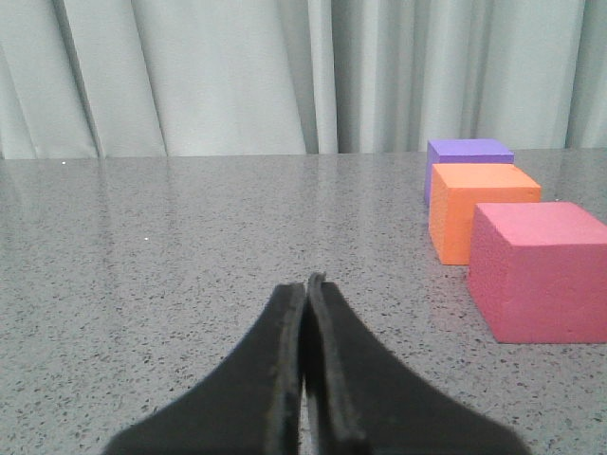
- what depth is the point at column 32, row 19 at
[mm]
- I'd estimate 587 millimeters.
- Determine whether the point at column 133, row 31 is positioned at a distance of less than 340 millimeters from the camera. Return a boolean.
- False
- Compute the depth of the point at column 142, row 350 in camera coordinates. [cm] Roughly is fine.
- I'd estimate 26 centimeters.
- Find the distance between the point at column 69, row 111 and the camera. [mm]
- That's 636 millimeters.
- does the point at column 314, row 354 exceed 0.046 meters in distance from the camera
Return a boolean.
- True
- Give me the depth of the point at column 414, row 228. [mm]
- It's about 400 millimeters away.
